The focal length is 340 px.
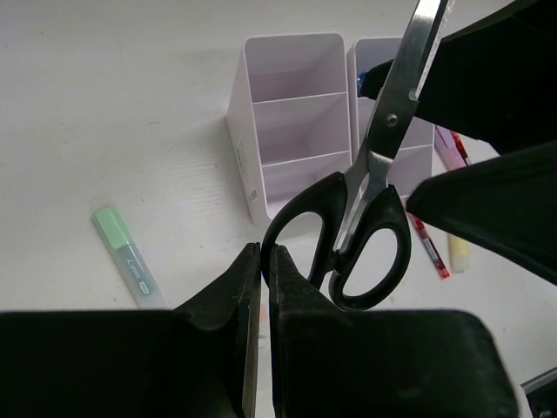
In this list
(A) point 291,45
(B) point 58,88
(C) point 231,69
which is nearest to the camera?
(A) point 291,45

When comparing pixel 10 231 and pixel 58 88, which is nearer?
pixel 10 231

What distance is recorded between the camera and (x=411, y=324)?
3.3 cm

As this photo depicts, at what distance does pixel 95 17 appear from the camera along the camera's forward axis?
37.7 centimetres

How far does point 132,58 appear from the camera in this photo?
381mm

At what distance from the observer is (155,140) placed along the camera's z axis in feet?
1.222

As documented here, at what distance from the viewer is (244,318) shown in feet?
0.262

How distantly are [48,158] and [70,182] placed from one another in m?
0.032

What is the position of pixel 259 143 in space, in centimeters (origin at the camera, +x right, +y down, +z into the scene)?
(-2.4, -8.0, 38.4)

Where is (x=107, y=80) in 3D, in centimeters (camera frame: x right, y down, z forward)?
(-19.0, -14.6, 36.9)

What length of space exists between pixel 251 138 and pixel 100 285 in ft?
0.680

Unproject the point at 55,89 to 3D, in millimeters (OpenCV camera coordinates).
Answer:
(-236, -130, 353)

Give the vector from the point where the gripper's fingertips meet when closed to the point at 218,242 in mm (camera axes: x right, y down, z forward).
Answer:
(-62, 15, 223)

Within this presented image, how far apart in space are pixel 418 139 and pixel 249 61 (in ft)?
0.672

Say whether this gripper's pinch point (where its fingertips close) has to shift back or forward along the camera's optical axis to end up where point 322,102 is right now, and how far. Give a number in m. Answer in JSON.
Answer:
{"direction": "forward", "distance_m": 0.173}

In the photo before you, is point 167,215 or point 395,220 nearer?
point 395,220

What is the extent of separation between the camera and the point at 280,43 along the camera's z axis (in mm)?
291

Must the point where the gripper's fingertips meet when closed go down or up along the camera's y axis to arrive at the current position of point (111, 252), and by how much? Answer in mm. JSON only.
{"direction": "down", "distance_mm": 22}

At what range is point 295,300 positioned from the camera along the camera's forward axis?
0.084m

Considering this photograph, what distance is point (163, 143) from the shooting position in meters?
0.374

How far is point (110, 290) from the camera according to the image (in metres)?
0.336

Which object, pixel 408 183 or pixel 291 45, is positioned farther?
pixel 408 183

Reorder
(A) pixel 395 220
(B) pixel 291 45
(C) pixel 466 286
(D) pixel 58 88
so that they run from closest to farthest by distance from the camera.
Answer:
(A) pixel 395 220 → (B) pixel 291 45 → (D) pixel 58 88 → (C) pixel 466 286

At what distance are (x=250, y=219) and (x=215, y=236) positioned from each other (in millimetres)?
43

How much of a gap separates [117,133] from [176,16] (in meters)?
0.164

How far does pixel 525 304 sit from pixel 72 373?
58.7 centimetres

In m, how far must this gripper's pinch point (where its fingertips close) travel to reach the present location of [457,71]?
0.118
